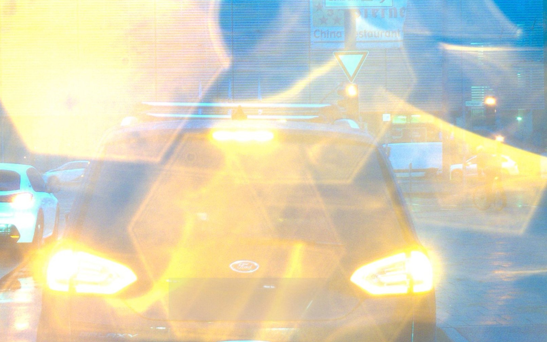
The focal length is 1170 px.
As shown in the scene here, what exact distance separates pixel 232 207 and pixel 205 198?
0.41 feet

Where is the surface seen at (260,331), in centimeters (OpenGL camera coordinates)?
(-5, -64, -470)

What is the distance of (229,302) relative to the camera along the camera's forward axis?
15.4 feet

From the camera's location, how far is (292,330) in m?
4.69

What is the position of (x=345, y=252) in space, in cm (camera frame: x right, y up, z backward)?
(29, -33, -473)

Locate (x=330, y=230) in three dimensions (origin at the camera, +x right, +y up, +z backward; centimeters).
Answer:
(23, -24, -471)

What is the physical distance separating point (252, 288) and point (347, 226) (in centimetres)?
46

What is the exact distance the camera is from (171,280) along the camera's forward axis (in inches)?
186

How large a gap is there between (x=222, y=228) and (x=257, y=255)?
18 centimetres

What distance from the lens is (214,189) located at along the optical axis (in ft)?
15.5

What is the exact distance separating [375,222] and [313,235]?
0.84 feet

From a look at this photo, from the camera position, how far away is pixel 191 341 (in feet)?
15.3

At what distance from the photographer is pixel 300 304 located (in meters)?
4.69

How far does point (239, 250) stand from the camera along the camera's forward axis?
15.5ft

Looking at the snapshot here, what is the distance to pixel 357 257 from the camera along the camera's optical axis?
4737 mm

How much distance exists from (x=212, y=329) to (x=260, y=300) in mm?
228

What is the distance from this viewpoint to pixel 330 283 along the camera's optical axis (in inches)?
186

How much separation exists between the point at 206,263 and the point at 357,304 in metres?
0.64
